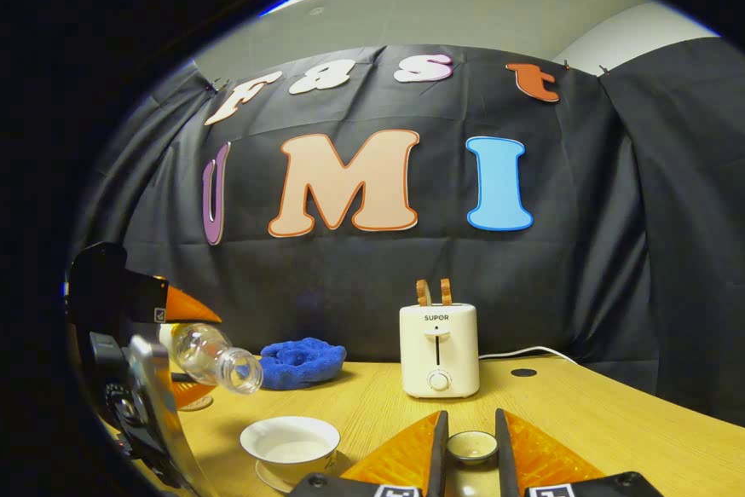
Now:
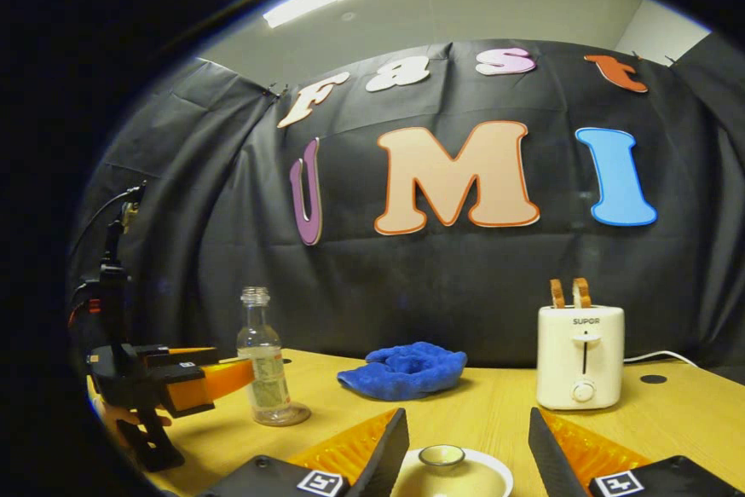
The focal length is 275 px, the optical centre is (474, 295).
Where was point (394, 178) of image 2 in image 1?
[289, 183]
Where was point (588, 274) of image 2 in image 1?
[459, 276]
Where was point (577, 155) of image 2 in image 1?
[463, 163]
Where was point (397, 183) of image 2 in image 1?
[292, 188]
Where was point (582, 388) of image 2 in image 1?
[437, 377]
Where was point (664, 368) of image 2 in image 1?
[538, 363]
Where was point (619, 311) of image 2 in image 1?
[471, 308]
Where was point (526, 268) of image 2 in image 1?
[403, 269]
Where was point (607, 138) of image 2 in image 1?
[496, 147]
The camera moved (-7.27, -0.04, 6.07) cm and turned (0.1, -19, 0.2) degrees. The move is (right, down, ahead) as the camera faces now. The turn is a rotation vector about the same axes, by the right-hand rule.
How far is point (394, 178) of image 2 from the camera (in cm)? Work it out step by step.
In image 1: (289, 183)
Lens distortion: too large to triangulate
Depth by eye ≈ 61.3 cm
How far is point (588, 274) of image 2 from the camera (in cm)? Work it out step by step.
In image 1: (459, 276)
Lens distortion: too large to triangulate
Depth by eye ≈ 58.3 cm
